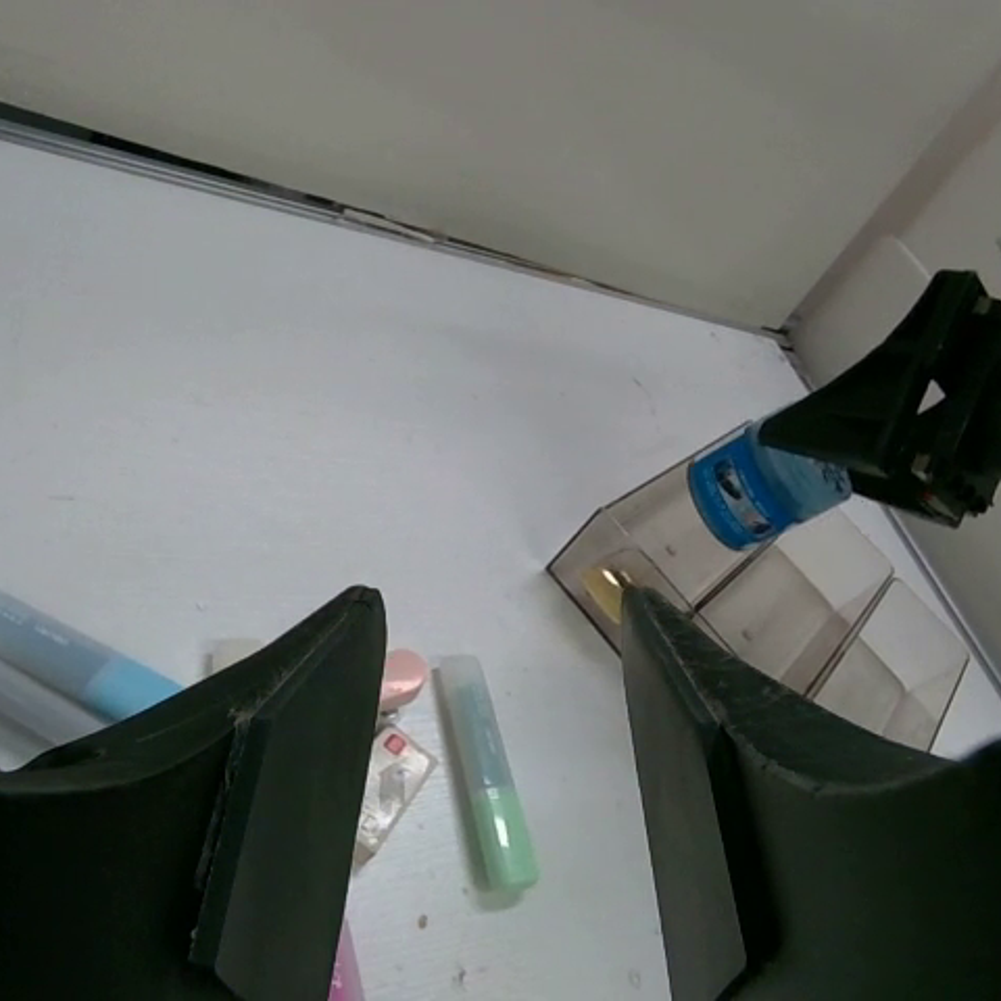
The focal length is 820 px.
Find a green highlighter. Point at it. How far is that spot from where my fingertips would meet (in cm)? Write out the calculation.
Where the fingertips would meet: pixel (501, 601), depth ≈ 14.9 cm
Green highlighter: pixel (489, 772), depth ≈ 39.3 cm
Ahead = object depth − fingertip depth = 39.3 − 14.9 = 24.4 cm
Right of the fingertips ≈ -1.6 cm
Down from the fingertips ≈ 10.9 cm
Distance = √(ahead² + right² + down²) = √(24.4² + (-1.6)² + 10.9²) = 26.8 cm
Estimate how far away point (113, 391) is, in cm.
43.2
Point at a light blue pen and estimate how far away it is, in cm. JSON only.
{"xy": [49, 637], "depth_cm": 32.7}
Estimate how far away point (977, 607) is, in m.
0.789
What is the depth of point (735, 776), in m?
0.067
